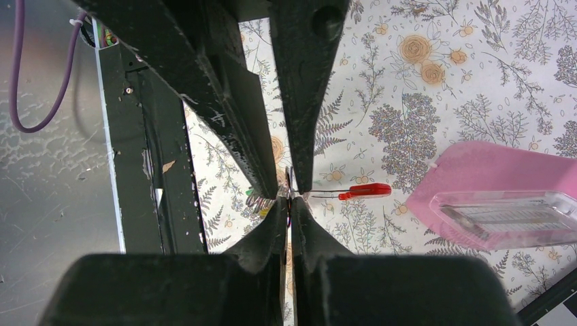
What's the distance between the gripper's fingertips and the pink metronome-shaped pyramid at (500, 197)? 177 mm
